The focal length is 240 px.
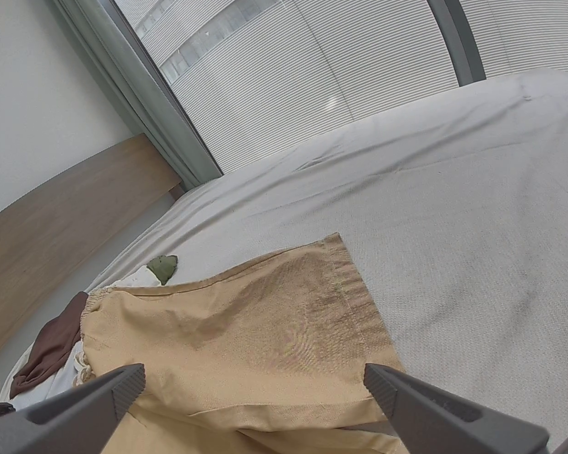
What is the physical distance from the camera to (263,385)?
0.540 feet

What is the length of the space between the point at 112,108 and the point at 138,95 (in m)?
0.25

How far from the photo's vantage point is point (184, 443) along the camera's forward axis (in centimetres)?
14.9

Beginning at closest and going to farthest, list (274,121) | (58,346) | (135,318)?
(135,318), (58,346), (274,121)

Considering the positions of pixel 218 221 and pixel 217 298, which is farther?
pixel 218 221

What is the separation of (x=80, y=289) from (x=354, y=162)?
1107 mm

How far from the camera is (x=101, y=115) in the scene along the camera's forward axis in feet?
3.52

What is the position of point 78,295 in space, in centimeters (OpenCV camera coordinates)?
(-56.6, 18.2, 49.6)

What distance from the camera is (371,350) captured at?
16.1 cm

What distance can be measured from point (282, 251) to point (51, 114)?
4.563 ft

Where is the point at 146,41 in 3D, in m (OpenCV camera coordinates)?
(-0.764, -1.126, 1.065)

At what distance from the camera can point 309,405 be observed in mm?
122

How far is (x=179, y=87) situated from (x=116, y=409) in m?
1.53

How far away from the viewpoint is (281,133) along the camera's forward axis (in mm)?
1190

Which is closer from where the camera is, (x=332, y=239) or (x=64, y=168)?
(x=332, y=239)

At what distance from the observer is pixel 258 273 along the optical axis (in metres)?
0.32

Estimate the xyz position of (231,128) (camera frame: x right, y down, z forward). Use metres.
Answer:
(-0.279, -0.549, 1.250)

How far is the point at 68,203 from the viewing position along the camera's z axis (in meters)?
0.80

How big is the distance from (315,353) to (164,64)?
5.203ft

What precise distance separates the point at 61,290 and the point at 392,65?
168.2 centimetres

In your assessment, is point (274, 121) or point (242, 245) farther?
point (274, 121)

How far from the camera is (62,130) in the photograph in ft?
2.81

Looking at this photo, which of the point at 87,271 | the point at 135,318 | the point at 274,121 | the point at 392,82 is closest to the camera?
the point at 135,318
